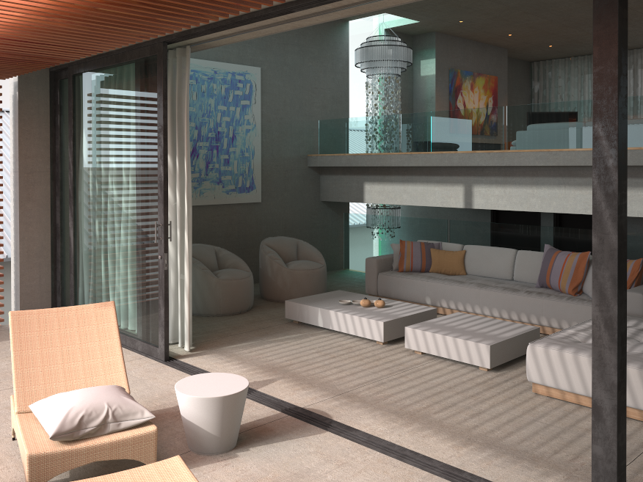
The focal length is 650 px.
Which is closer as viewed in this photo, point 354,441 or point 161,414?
point 354,441

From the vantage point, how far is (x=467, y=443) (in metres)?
4.32

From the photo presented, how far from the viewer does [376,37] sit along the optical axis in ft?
35.5

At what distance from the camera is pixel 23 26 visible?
14.4ft

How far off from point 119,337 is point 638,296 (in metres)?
4.69

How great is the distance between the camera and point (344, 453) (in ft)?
13.8

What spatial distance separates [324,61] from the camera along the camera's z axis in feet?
34.8

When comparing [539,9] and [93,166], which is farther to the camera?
[539,9]

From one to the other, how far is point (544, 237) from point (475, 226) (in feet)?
3.38

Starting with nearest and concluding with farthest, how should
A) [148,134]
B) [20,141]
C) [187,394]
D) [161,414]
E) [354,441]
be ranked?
1. [187,394]
2. [354,441]
3. [161,414]
4. [148,134]
5. [20,141]

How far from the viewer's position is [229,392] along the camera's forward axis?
4.13 m

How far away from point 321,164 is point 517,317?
4.31 m

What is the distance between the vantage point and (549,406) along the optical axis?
195 inches

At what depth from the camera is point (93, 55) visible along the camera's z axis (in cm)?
660

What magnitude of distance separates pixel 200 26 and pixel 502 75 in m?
9.89

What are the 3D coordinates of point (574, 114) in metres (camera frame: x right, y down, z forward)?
(2.97, -1.49, 7.59)

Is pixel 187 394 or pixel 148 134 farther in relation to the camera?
pixel 148 134

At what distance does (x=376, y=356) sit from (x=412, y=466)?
7.08 feet

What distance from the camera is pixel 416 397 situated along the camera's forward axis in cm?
514

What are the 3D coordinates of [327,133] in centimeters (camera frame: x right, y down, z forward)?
(9, -175, 1045)

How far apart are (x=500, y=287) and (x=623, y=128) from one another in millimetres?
4376

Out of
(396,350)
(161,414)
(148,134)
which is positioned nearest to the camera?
(161,414)

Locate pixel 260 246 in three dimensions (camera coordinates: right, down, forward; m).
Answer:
(-0.82, 0.08, 8.82)
